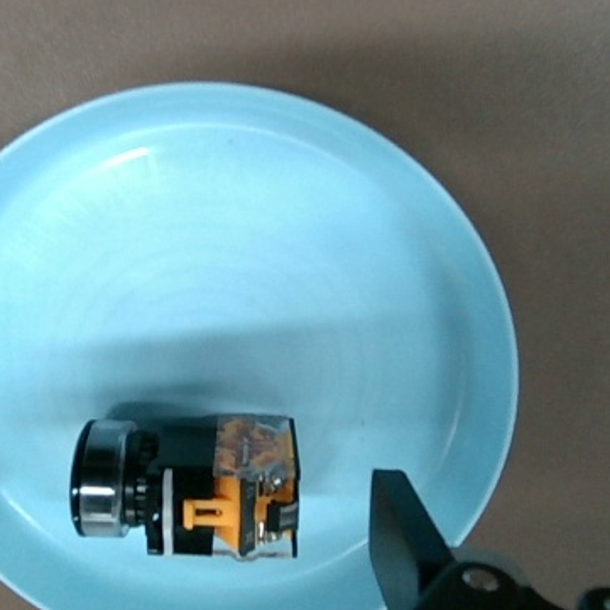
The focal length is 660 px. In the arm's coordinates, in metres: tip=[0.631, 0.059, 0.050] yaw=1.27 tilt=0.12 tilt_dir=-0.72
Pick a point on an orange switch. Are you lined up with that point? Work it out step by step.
Orange switch: at (188, 490)
Spot straight below the gripper: (186, 456)
Error right in the image ≈ 0.001 m
Error up in the image ≈ -0.007 m
Image right, in the arm's axes = (cos(yaw), sin(yaw)) = (cos(1.27), sin(1.27)) = (0.296, 0.955)
Image up, in the arm's axes = (-sin(yaw), cos(yaw)) = (-0.955, 0.296)
Move = error right × image right + error up × image up = 0.001 × (0.296, 0.955) + (-0.007) × (-0.955, 0.296) = (0.007, -0.001) m
Target = tip + move = (0.631, 0.059) + (0.007, -0.001) = (0.638, 0.058) m
Length of the move = √(0.007² + (-0.001)²) = 0.007 m
Lined up (within 0.02 m)? 0.007 < 0.02, so yes
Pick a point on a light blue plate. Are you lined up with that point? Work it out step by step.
Light blue plate: at (198, 234)
Spot straight below the gripper: (186, 456)
Error right in the image ≈ 0.004 m
Error up in the image ≈ 0.062 m
Image right, in the arm's axes = (cos(yaw), sin(yaw)) = (cos(1.27), sin(1.27)) = (0.296, 0.955)
Image up, in the arm's axes = (-sin(yaw), cos(yaw)) = (-0.955, 0.296)
Move = error right × image right + error up × image up = 0.004 × (0.296, 0.955) + 0.062 × (-0.955, 0.296) = (-0.058, 0.022) m
Target = tip + move = (0.631, 0.059) + (-0.058, 0.022) = (0.573, 0.081) m
Length of the move = √((-0.058)² + 0.022²) = 0.062 m
Lined up (within 0.02 m)? 0.062 ≥ 0.02, so no
